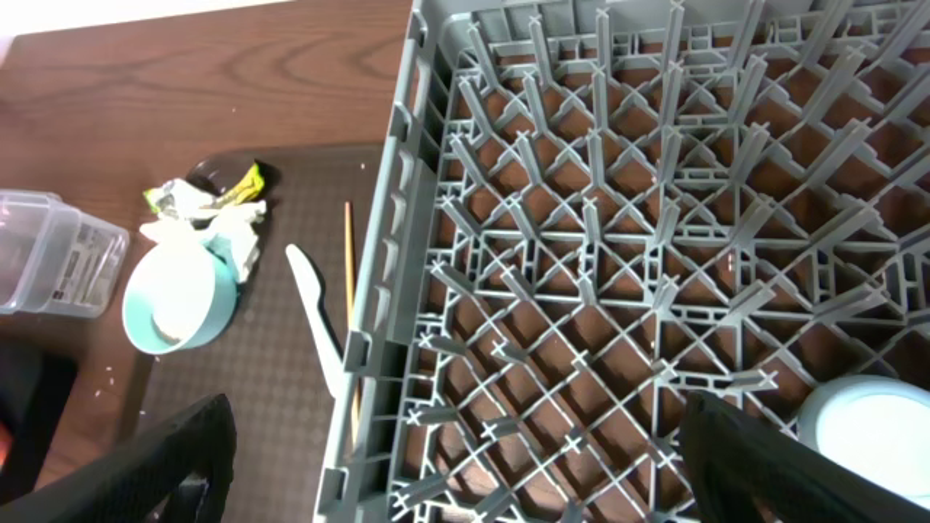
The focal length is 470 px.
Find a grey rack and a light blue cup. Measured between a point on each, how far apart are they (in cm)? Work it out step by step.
Grey rack: pixel (621, 260), depth ≈ 37.7 cm
Light blue cup: pixel (182, 281), depth ≈ 51.2 cm
Difference across the image ≈ 43.3 cm
Depth difference = 51.2 - 37.7 = 13.5 cm
Distance = sqrt(difference across the image^2 + depth difference^2) = sqrt(43.3^2 + 13.5^2) = 45.4 cm
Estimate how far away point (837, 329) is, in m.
0.33
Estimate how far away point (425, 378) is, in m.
0.41
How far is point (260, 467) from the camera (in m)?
0.44
